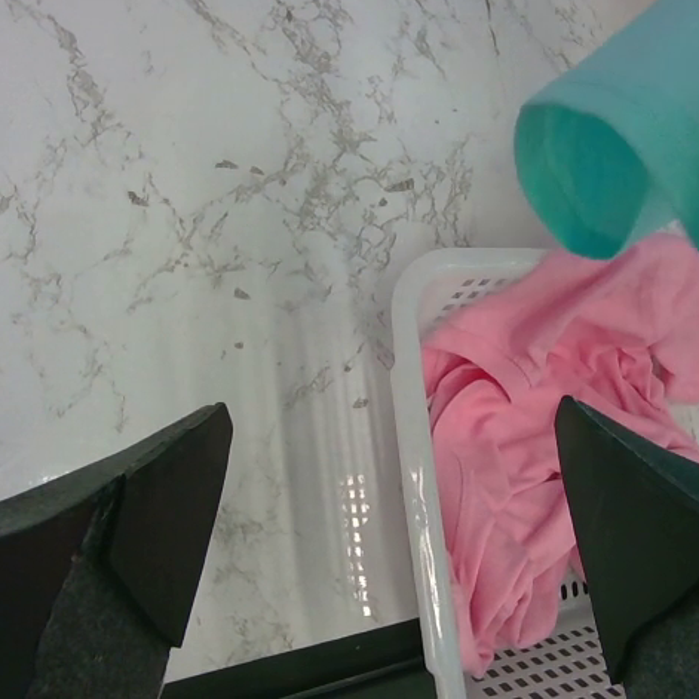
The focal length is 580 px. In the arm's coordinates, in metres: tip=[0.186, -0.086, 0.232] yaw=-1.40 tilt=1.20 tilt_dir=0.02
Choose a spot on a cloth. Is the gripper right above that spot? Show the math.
Cloth: pixel (628, 334)
Going straight down, the gripper lands at: (263, 476)
Offset right in the picture ≈ 0.217 m
Offset up in the picture ≈ 0.088 m
Picture right, in the arm's axes = (cos(yaw), sin(yaw)) = (cos(-1.40), sin(-1.40)) = (0.170, -0.985)
Picture up, in the arm's axes = (-sin(yaw), cos(yaw)) = (0.985, 0.170)
Move = offset right × picture right + offset up × picture up = 0.217 × (0.170, -0.985) + 0.088 × (0.985, 0.170) = (0.124, -0.199) m
Target = tip + move = (0.186, -0.086) + (0.124, -0.199) = (0.310, -0.285) m
Length of the move = √(0.124² + (-0.199)²) = 0.234 m
Lined up (within 0.02 m)? 0.234 ≥ 0.02, so no
